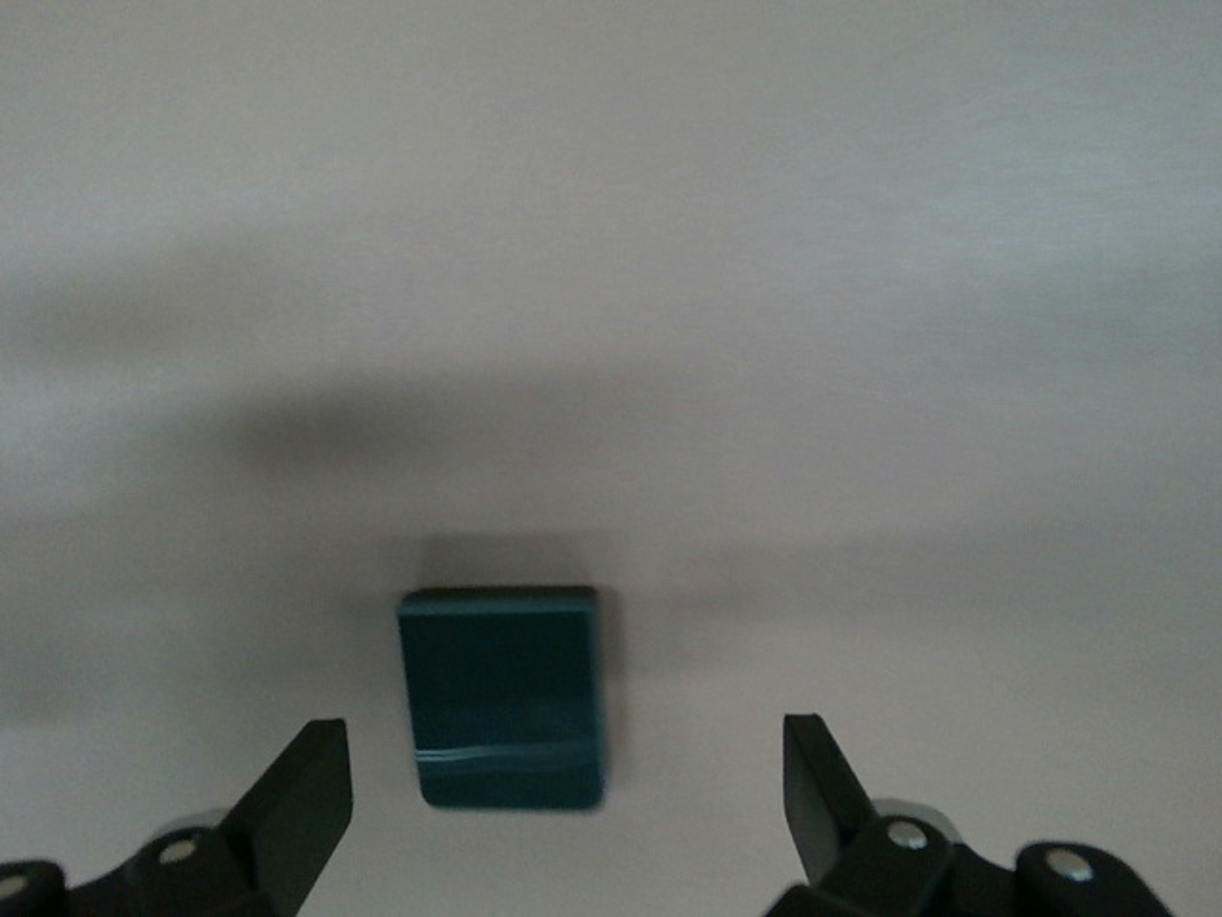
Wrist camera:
**From this photo, how wide is the phone? Round it. Reply in plain English.**
7 centimetres

**Depth of the phone from the viewer? Round it. Reply in plain English.**
I'd say 26 centimetres.

